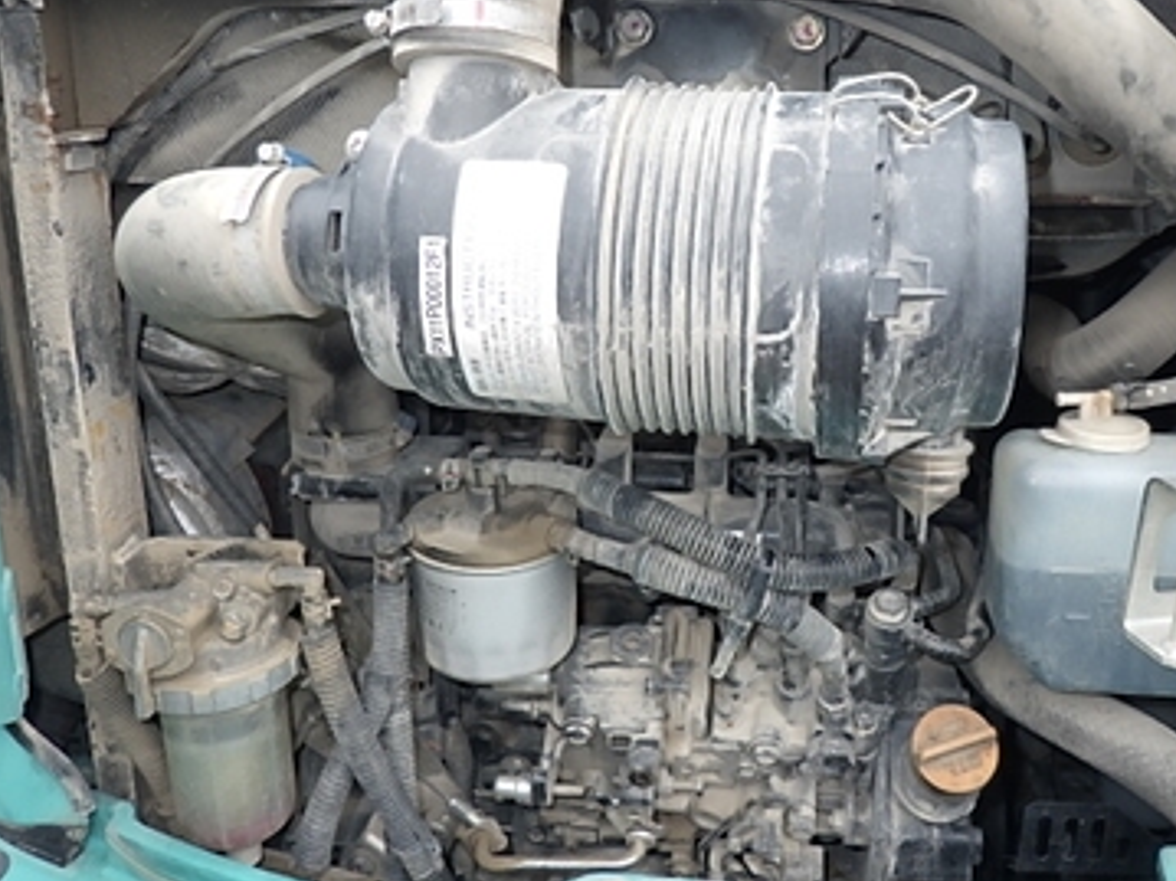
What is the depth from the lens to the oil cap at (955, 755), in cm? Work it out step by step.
Edge pixels: (953, 703), (953, 796)
Actual span across the line of sight ≈ 5.0 cm
Apparent span = 796 - 703 = 93 px
Focal length ≈ 1270 px
Depth = focal length * actual span / apparent span = 1270 * 5.0 / 93 = 68.3 cm
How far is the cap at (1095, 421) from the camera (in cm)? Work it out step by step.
Edge pixels: (1040, 431), (1148, 444)
Actual span across the line of sight ≈ 6.0 cm
Apparent span = sqrt((1148 - 1040)^2 + (444 - 431)^2) = 109 px
Depth = focal length * actual span / apparent span = 1270 * 6.0 / 109 = 69.9 cm
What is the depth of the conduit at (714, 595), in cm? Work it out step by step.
Edge pixels: (569, 530), (848, 693)
Actual span across the line of sight ≈ 17.2 cm
Apparent span = sqrt((848 - 569)^2 + (693 - 530)^2) = 323 px
Depth = focal length * actual span / apparent span = 1270 * 17.2 / 323 = 67.6 cm
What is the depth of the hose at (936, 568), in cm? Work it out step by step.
Edge pixels: (946, 528), (930, 618)
Actual span across the line of sight ≈ 5.0 cm
Apparent span = sqrt((946 - 930)^2 + (618 - 528)^2) = 91 px
Depth = focal length * actual span / apparent span = 1270 * 5.0 / 91 = 69.8 cm
